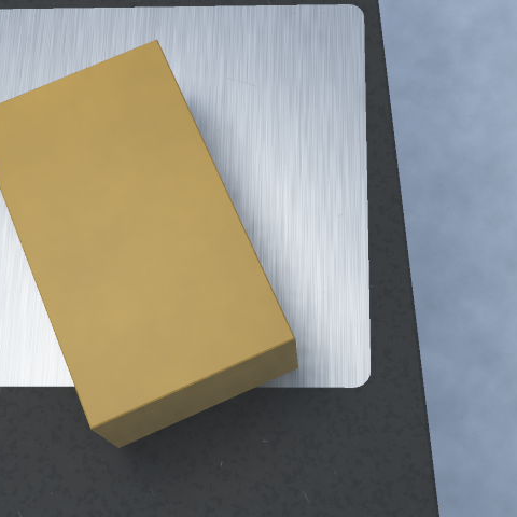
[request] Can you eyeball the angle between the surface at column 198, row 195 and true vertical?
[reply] 90°
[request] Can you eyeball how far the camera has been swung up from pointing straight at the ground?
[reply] 19°
